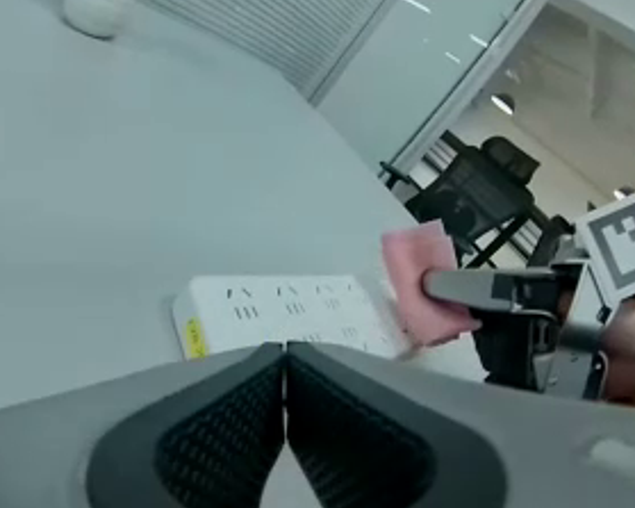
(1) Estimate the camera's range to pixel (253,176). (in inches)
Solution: About 15.8in.
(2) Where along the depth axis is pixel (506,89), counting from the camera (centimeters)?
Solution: About 464.2cm.
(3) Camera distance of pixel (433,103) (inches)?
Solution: About 76.2in.
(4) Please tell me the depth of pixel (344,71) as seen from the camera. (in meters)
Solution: About 1.412m.
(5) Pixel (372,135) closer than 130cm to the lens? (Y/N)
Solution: N.
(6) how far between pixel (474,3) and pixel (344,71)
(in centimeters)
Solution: About 92.8cm.
